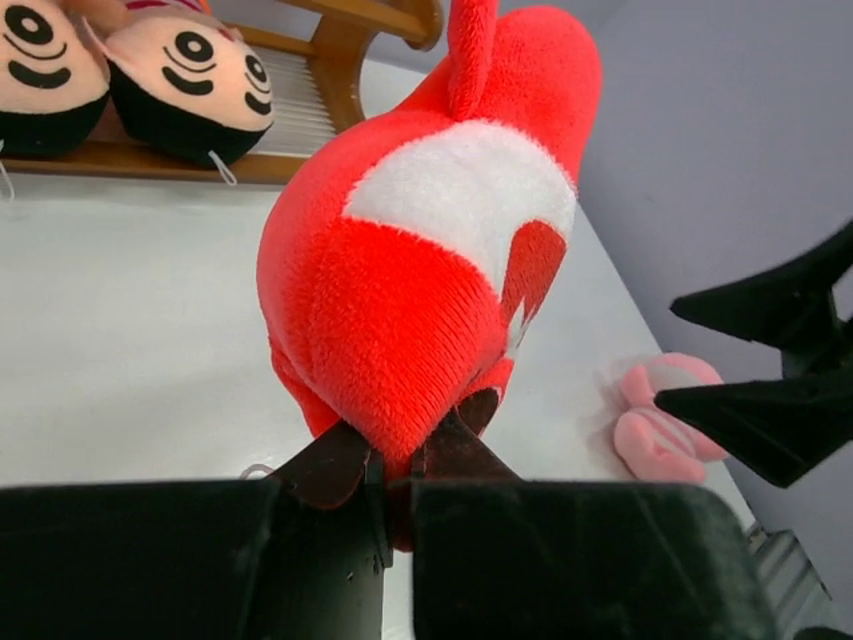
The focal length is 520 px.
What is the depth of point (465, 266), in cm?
10.2
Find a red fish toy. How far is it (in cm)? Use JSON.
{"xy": [427, 267], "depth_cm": 10.0}
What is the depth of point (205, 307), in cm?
38.2
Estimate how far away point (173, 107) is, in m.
0.331
